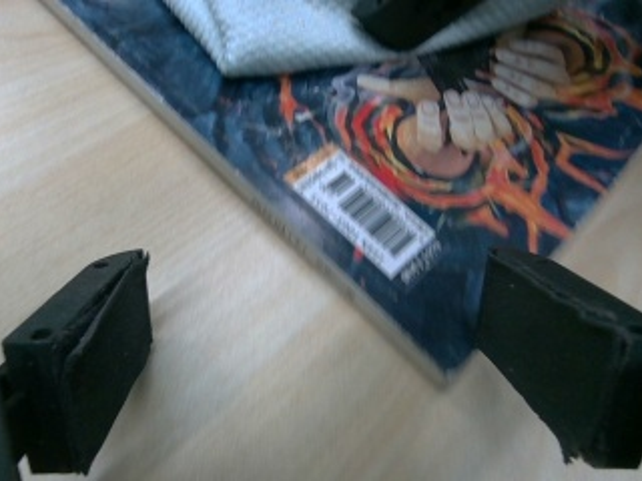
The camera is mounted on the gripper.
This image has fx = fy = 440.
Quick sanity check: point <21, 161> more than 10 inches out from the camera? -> no
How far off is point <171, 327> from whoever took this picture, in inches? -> 4.0 inches
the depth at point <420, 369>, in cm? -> 11.0 centimeters
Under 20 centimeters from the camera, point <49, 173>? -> yes
